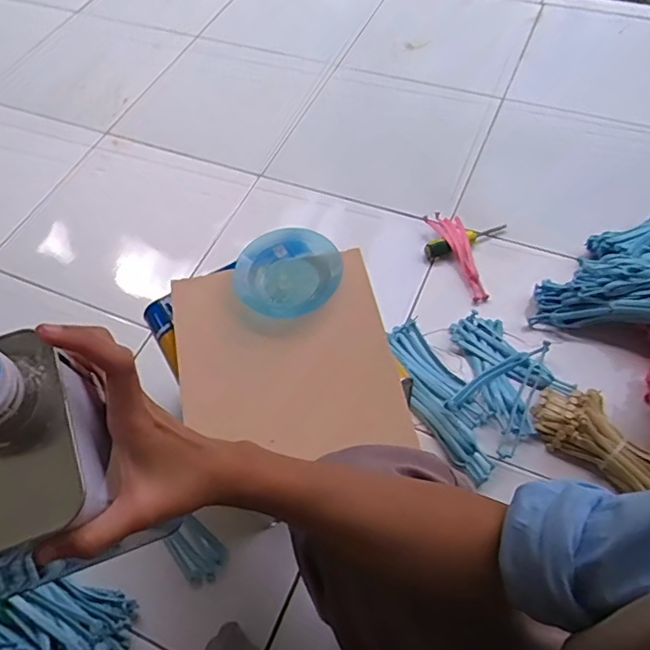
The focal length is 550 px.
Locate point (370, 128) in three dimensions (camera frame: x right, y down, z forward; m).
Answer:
(0.110, -0.478, 1.331)

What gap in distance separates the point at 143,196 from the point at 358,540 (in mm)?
1085

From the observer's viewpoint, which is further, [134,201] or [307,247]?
[134,201]

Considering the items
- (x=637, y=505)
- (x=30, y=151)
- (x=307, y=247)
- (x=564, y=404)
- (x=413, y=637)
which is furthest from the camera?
(x=30, y=151)

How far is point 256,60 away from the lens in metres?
1.309

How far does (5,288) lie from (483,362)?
0.857m

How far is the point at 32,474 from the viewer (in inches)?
11.47

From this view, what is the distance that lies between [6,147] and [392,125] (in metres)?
0.905

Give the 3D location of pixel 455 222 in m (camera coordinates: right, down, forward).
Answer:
(0.234, -0.184, 0.981)

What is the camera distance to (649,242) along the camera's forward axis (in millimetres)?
869

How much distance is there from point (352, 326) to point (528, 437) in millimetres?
332

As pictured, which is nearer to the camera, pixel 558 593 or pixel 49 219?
pixel 558 593

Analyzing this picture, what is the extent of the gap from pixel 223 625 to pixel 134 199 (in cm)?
93.4

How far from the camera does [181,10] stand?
1690mm

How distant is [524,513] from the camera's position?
0.344m

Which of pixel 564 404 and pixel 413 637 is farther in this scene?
pixel 564 404

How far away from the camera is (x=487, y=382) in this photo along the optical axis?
801 millimetres

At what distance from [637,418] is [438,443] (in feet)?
0.992

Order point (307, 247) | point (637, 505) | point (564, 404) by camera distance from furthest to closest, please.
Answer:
point (564, 404) → point (307, 247) → point (637, 505)

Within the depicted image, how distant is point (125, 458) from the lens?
0.291m

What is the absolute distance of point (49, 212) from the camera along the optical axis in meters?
1.344

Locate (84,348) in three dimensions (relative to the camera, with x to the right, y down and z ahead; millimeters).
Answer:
(-117, 11, 265)

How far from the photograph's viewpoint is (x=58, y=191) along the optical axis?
4.296 feet
